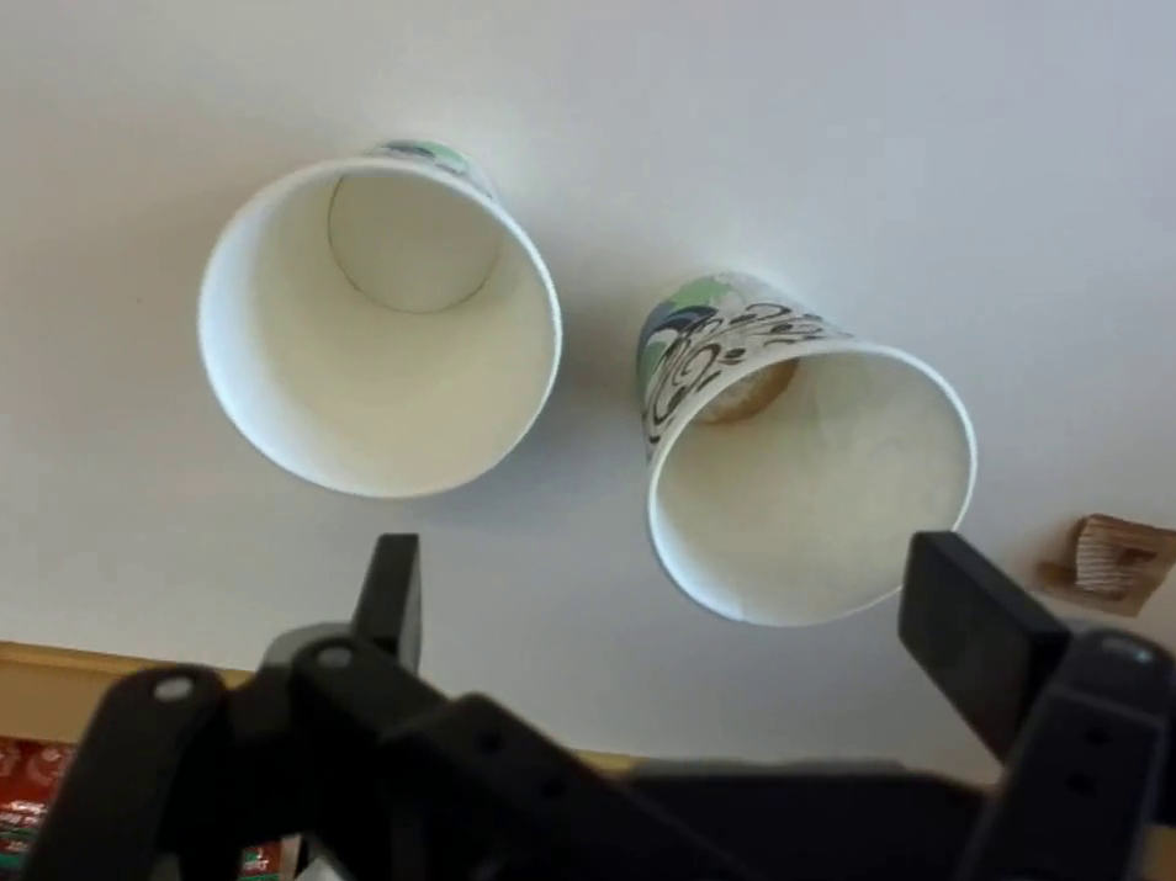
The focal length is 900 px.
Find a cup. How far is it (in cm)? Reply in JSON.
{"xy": [806, 423], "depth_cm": 31.7}
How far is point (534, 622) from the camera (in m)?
0.408
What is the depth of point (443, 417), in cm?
26.7
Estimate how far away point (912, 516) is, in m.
0.253
